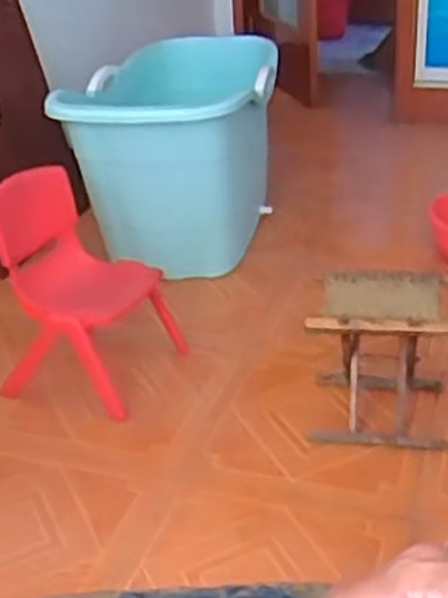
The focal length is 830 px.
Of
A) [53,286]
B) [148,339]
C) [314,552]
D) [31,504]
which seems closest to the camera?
[314,552]

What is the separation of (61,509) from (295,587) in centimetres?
82.6

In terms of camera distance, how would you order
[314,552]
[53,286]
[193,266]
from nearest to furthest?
1. [314,552]
2. [53,286]
3. [193,266]

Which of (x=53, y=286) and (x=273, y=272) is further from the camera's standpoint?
(x=273, y=272)

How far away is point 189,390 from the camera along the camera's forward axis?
1.95 m

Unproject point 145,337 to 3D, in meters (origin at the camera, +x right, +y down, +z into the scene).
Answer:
(-0.197, 0.100, 2.120)

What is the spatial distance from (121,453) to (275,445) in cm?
32.5

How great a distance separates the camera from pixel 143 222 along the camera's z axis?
2.54 meters

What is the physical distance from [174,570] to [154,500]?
191 mm

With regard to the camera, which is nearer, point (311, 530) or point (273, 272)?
point (311, 530)

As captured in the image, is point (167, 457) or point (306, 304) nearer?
point (167, 457)

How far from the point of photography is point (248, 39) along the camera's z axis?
9.350 feet

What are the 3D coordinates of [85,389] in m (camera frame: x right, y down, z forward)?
(-0.313, 0.205, 1.901)

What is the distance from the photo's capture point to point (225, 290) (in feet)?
7.60

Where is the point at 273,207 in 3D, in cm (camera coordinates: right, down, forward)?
(16.8, -30.6, 279.2)

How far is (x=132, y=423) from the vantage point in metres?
1.84

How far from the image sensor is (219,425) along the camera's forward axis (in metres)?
1.84

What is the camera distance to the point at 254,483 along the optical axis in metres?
1.66

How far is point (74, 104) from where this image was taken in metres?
2.07

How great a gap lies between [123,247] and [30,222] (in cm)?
81.3

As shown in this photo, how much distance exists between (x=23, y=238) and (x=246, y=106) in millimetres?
695

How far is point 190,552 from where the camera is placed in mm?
1508

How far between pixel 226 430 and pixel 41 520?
442 millimetres
